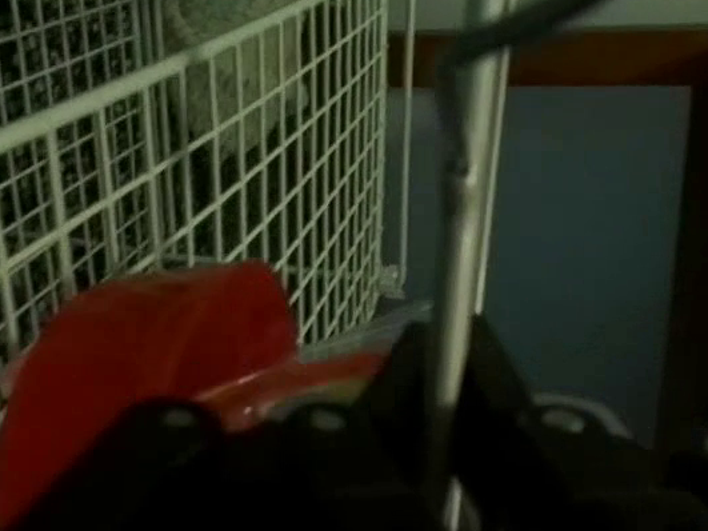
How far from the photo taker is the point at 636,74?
1298mm

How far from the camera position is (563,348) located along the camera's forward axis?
1514 millimetres

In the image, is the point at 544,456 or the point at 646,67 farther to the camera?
the point at 646,67

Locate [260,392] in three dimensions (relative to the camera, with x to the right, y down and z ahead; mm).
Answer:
(-28, 38, 290)

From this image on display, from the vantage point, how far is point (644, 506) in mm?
105

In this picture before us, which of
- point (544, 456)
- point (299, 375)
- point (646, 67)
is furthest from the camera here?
point (646, 67)

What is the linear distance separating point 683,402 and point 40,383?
1393 mm

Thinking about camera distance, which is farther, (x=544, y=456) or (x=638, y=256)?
(x=638, y=256)

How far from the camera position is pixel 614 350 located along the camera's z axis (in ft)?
4.905

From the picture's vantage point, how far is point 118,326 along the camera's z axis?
0.760 feet

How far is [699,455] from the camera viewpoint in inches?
4.83

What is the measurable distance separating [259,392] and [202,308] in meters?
0.053

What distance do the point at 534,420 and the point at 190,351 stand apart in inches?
6.00

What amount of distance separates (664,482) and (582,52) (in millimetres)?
1243

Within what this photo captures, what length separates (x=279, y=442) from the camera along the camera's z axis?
121mm

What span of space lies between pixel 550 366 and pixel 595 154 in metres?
0.349

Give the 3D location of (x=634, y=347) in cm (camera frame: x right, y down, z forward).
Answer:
(40.5, 12.1, 148.7)

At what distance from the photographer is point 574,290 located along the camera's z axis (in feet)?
4.801

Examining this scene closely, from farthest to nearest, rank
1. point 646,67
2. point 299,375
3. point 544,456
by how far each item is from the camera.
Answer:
point 646,67 → point 299,375 → point 544,456

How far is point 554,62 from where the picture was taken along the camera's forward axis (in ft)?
4.307

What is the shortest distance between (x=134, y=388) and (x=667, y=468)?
13.0cm

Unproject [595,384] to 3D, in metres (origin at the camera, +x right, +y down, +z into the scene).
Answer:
(0.360, 0.181, 1.529)
